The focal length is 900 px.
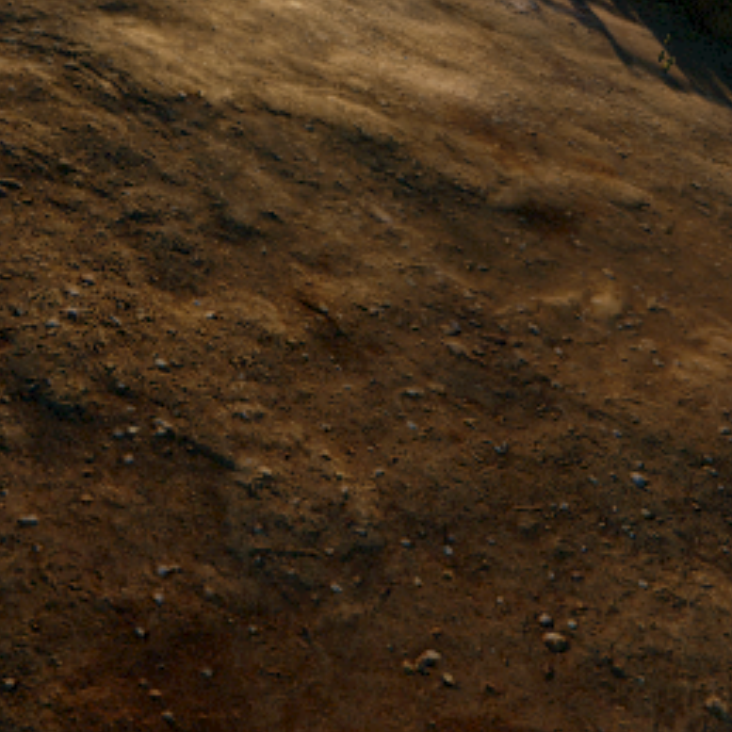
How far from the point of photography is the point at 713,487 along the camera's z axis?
5.96 m

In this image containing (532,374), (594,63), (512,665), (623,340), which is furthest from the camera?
(594,63)

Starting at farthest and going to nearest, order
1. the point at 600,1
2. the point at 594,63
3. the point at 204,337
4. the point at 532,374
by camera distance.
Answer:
the point at 600,1, the point at 594,63, the point at 532,374, the point at 204,337

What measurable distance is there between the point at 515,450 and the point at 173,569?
239 centimetres

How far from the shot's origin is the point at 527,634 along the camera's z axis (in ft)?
14.7

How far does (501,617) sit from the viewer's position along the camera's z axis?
4.51 metres

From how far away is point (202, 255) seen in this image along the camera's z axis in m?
5.95

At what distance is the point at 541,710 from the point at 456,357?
2.54 meters

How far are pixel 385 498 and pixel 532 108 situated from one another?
6720 millimetres

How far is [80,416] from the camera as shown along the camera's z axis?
4.51m

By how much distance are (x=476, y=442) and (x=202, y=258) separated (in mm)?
2136

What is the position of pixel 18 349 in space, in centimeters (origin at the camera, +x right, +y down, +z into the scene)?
(-183, -8, 468)

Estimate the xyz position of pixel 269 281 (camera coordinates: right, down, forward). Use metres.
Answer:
(-0.65, -0.54, 6.02)

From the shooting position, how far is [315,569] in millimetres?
4311

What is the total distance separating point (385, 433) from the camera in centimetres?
527

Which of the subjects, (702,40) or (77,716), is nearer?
(77,716)

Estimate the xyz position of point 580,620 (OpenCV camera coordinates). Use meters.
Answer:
(1.11, 1.34, 4.67)

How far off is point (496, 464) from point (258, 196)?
2747 millimetres

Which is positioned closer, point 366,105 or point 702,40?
point 366,105

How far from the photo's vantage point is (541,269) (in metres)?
7.51

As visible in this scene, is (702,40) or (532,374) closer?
(532,374)

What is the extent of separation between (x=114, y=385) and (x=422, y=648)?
2.09 meters

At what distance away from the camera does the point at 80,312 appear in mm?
5058
